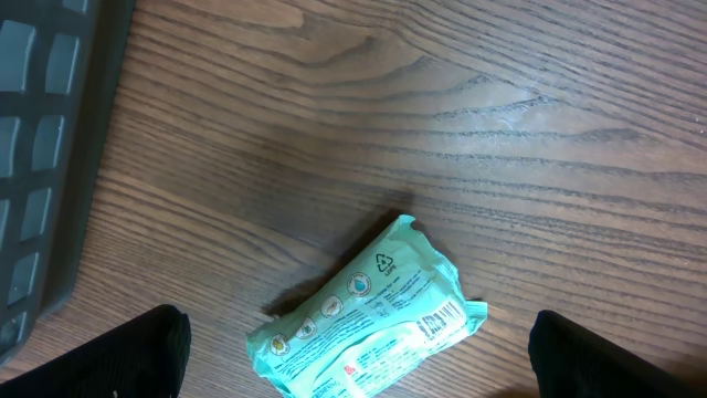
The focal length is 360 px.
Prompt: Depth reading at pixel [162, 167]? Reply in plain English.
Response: Roughly 216mm.

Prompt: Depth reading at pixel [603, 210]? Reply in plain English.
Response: Roughly 196mm.

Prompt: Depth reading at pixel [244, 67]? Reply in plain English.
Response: Roughly 200mm.

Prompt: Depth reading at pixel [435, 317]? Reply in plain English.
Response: Roughly 196mm.

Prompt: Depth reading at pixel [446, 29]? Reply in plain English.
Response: Roughly 185mm.

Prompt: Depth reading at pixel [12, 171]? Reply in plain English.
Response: Roughly 150mm.

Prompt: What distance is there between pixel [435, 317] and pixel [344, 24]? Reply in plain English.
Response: Best guess: 165mm.

